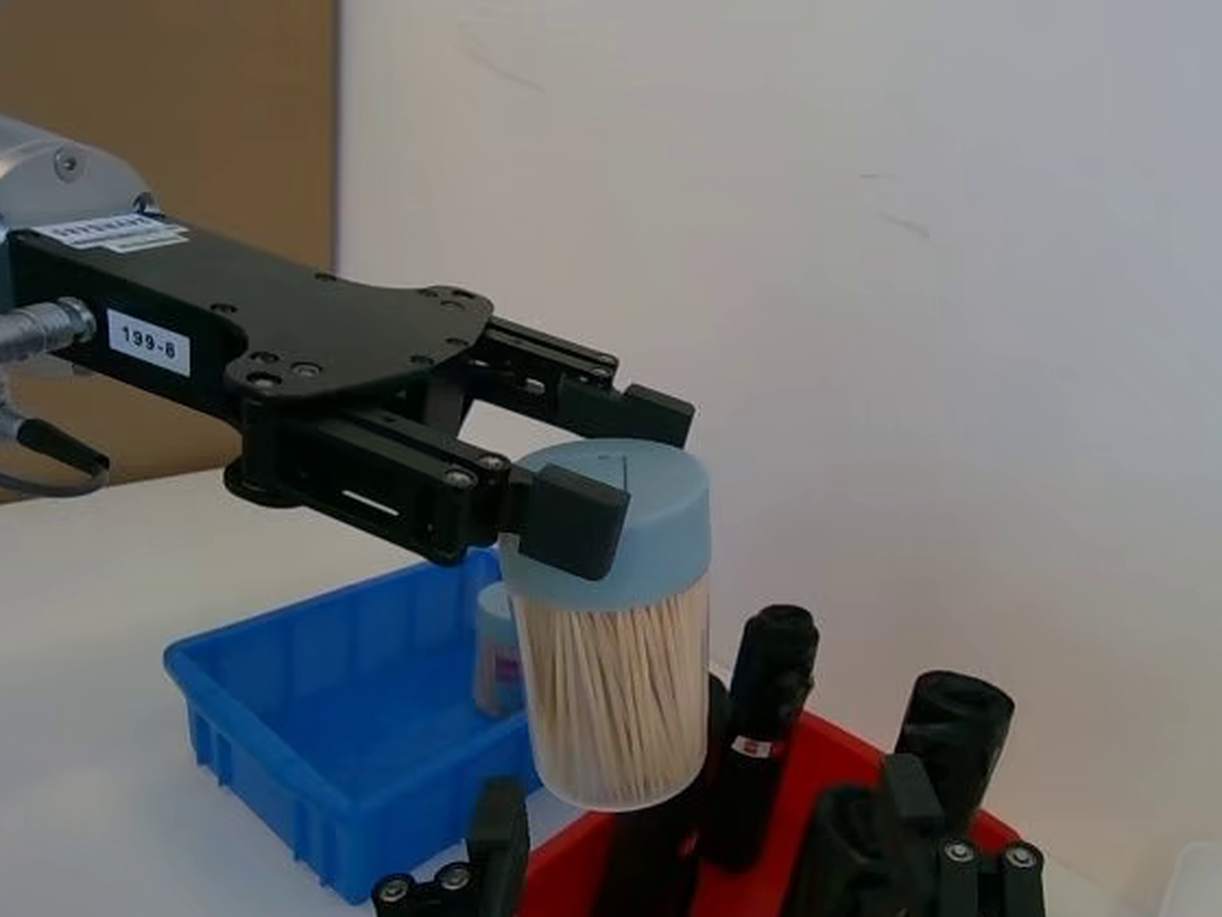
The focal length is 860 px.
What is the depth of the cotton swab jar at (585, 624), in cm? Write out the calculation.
True size ~ 4.3 cm
Endpoints: (518, 624), (705, 624)
Apparent size = 705 - 518 = 187 px
Depth = focal length * true size / apparent size = 860 * 4.3 / 187 = 19.8 cm
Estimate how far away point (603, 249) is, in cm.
65.2
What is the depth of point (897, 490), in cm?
55.3
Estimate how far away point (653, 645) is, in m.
0.19
